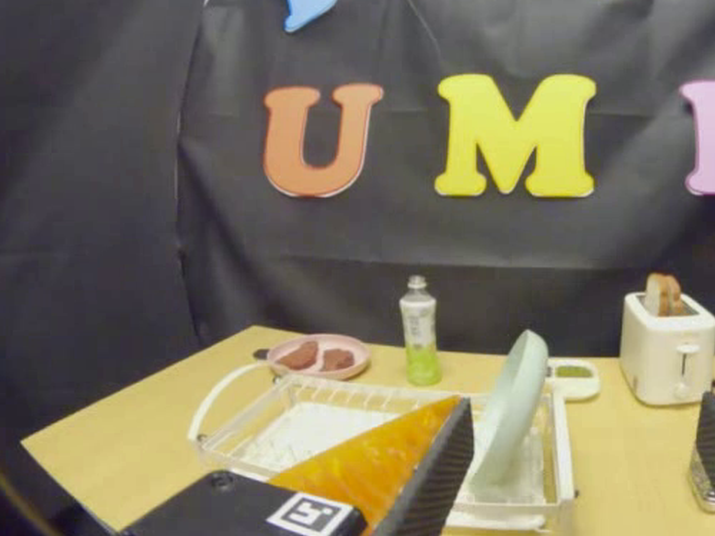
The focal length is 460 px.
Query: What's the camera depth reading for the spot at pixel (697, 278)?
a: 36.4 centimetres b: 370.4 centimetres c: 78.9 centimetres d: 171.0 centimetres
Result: c: 78.9 centimetres
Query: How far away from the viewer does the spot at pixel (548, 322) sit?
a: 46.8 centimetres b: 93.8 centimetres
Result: b: 93.8 centimetres
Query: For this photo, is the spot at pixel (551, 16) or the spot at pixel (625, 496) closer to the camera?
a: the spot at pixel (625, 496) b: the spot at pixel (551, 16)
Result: a: the spot at pixel (625, 496)
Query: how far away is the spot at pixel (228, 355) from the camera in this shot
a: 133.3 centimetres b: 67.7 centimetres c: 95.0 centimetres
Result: c: 95.0 centimetres
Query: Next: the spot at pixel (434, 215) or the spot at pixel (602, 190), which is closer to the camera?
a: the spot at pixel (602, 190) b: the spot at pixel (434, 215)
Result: a: the spot at pixel (602, 190)
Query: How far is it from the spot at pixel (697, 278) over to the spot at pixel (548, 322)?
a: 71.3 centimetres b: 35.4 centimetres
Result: b: 35.4 centimetres
